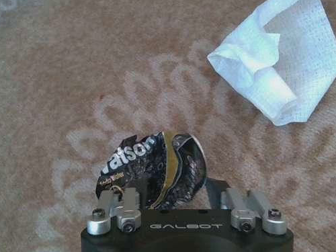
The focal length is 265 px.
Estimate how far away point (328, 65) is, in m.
0.24
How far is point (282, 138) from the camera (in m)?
0.24
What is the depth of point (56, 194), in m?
0.28
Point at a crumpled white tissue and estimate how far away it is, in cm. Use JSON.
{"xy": [281, 71], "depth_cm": 25.5}
